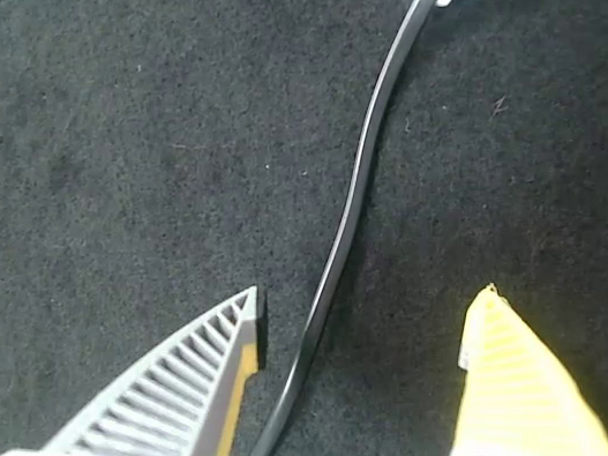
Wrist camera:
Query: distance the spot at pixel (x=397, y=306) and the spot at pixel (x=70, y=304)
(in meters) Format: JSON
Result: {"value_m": 0.104}
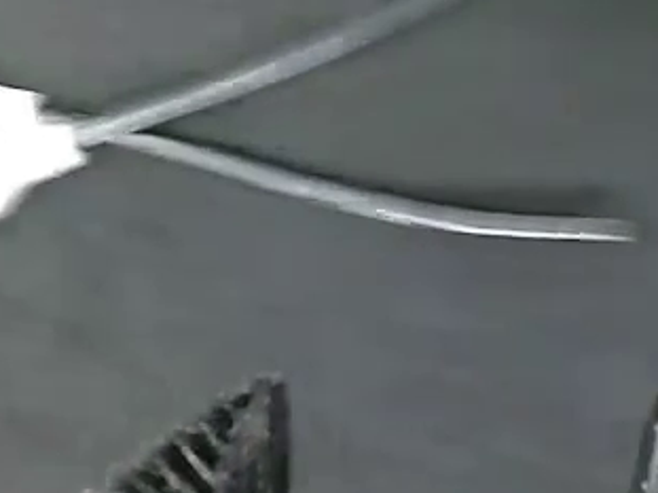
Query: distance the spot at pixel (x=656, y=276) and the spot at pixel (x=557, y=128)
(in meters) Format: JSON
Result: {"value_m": 0.036}
